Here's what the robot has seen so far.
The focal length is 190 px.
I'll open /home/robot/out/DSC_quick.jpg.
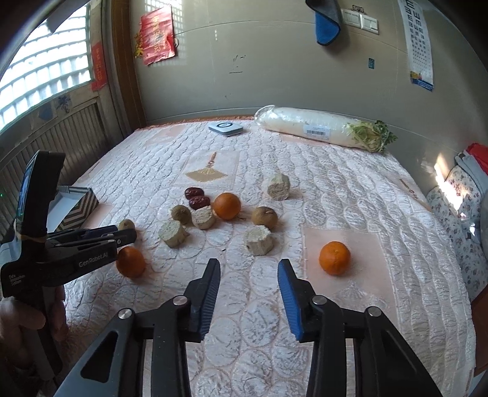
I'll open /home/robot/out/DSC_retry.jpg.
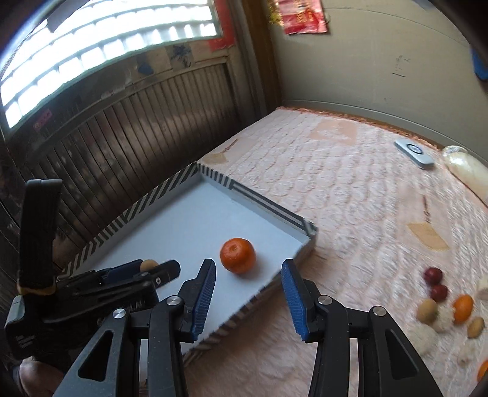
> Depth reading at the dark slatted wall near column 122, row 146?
0.330 metres
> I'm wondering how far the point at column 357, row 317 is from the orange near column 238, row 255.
0.118 metres
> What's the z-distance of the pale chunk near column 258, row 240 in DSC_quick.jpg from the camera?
0.180 metres
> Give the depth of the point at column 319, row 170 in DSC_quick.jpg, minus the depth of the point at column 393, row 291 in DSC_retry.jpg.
0.164 metres
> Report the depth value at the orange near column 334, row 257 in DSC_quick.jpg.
0.155 metres
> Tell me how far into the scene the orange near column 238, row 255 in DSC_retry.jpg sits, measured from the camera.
0.168 metres
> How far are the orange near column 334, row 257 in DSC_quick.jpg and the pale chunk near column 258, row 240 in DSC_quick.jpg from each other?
0.074 metres
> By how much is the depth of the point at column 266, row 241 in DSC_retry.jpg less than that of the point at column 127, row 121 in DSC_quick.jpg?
0.441 metres
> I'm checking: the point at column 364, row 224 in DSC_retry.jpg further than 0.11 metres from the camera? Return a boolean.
true
